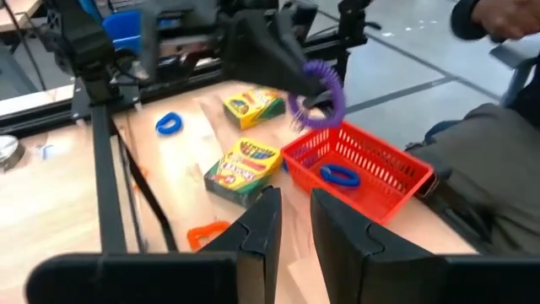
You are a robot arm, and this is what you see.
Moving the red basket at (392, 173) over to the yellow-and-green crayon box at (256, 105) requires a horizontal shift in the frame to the left.
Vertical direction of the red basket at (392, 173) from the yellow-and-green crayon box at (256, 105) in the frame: down
